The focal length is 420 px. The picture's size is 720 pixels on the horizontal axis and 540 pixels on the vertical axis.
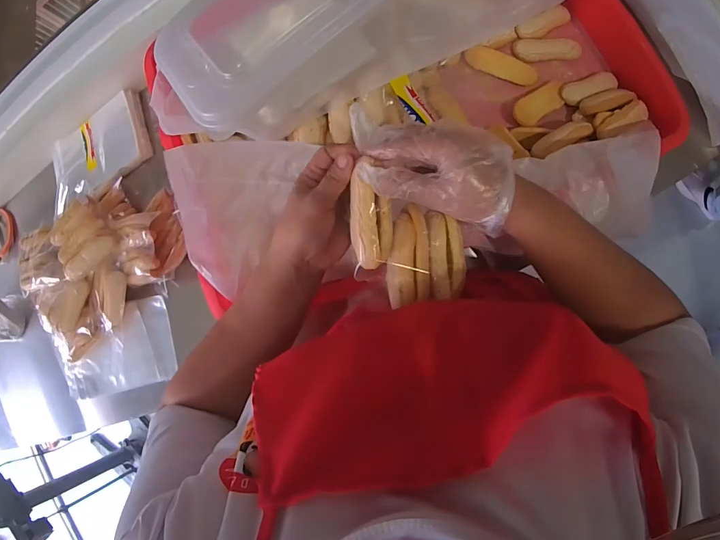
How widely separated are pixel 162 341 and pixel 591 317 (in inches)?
21.83

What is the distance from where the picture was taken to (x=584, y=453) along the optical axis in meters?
0.185

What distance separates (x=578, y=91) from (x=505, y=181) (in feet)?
0.927

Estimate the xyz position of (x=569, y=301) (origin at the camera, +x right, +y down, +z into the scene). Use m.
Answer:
(0.174, 0.028, 0.315)

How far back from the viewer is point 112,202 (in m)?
0.552

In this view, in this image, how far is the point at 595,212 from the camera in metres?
0.365

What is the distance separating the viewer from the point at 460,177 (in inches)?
11.71

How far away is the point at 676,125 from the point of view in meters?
0.351

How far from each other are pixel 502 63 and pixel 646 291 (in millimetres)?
342

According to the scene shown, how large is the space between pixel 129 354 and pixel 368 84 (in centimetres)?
52.3

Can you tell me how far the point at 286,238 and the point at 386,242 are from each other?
8.5 cm

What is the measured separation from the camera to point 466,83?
1.612ft

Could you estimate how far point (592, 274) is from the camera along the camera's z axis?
0.308 m

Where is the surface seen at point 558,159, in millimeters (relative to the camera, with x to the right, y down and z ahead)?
(194, -103, 364)

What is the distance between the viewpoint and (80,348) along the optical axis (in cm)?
54.8

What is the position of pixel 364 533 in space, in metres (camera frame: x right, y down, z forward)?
(0.005, 0.126, 0.173)

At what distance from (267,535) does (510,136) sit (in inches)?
18.10

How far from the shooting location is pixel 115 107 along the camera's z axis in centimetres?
55.1
